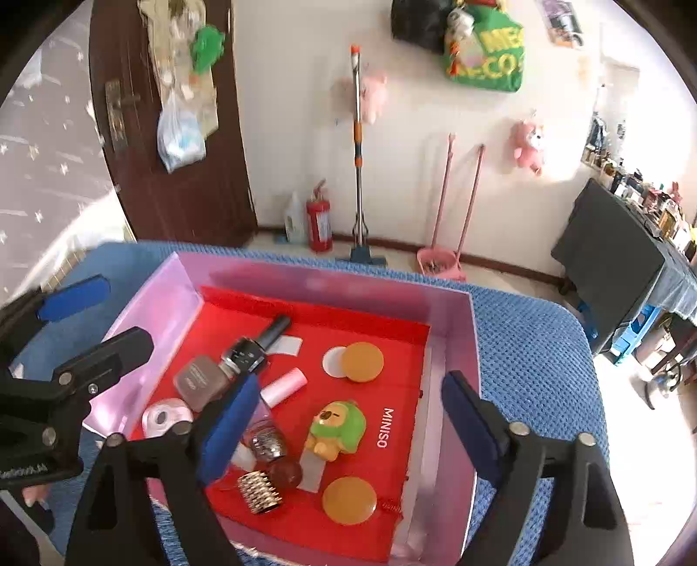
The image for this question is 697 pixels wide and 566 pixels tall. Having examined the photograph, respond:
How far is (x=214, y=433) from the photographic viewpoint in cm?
6.8

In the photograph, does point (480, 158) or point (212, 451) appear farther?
point (480, 158)

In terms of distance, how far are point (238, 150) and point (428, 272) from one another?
1.193 metres

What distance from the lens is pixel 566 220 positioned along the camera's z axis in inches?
40.36

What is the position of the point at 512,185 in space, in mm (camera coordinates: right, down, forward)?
(782, -558, 1013)

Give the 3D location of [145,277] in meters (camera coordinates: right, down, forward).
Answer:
(-0.318, -0.039, 0.329)

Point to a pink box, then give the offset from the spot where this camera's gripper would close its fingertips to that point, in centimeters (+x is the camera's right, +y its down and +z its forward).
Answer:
(453, 348), offset (9.0, 0.4, 8.9)

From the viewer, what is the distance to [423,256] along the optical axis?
1.346 metres

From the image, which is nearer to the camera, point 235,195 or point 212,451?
point 212,451

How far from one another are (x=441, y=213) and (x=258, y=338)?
1.194 meters

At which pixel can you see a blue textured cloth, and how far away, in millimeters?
[536,366], 235 millimeters

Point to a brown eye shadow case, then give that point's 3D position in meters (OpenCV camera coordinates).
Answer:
(201, 377), at (-0.134, 0.068, 0.211)

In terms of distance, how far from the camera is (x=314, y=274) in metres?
0.234

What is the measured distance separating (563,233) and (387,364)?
148.2 centimetres

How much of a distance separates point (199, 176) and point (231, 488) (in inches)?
47.09

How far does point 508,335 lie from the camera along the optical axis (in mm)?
265

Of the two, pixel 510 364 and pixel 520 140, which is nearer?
pixel 510 364

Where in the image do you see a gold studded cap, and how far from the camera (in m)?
(260, 493), 0.144 m

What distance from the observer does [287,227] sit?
4.710ft

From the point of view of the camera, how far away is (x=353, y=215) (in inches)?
54.41

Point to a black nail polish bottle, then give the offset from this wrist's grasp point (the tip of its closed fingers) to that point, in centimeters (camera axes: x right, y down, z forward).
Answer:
[251,351], offset (-9.0, 0.8, 9.9)

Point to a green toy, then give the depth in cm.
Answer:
[336,430], 16.9 cm

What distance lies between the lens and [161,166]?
0.714 meters
